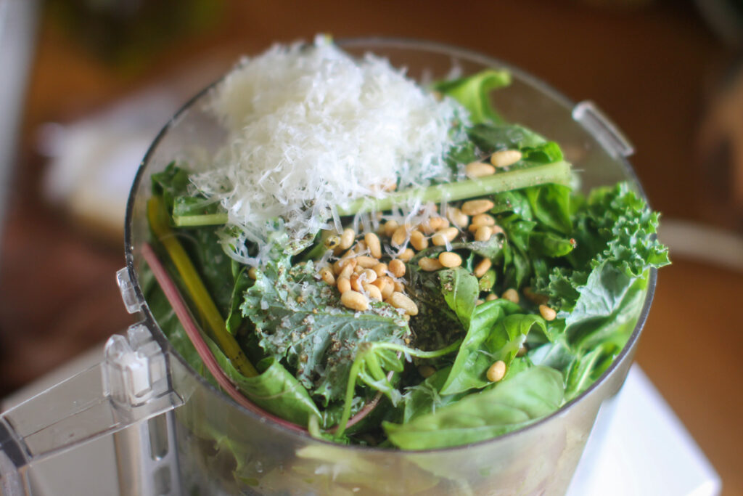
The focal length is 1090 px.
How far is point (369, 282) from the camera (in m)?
0.330
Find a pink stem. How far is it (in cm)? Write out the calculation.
Pixel: (199, 340)
Opposite edges: (142, 246), (297, 431)
Span in pixels = √((297 - 142)² + (431 - 246)²) = 241 px
Actual span ≈ 7.4 cm
Depth = focal length · actual span / span in pixels = 1090 · 7.4 / 241 = 33.5 cm
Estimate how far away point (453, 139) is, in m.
0.370
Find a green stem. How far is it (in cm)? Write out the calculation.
Pixel: (429, 193)
Opposite edges: (179, 226), (568, 173)
Span in pixels = √((568 - 179)² + (226 - 173)²) = 393 px
Actual span ≈ 12.7 cm
Depth = focal length · actual span / span in pixels = 1090 · 12.7 / 393 = 35.2 cm
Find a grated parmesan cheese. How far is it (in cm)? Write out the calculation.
Pixel: (318, 139)
Opposite edges: (193, 184), (450, 99)
Span in pixels = √((450 - 193)² + (184 - 99)²) = 271 px
Actual span ≈ 8.6 cm
Depth = focal length · actual span / span in pixels = 1090 · 8.6 / 271 = 34.6 cm
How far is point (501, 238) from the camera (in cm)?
35.3
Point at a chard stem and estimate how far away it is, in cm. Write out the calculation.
Pixel: (196, 287)
Opposite edges: (149, 200), (247, 376)
Span in pixels = √((247 - 149)² + (376 - 200)²) = 201 px
Actual span ≈ 6.4 cm
Depth = focal length · actual span / span in pixels = 1090 · 6.4 / 201 = 34.7 cm
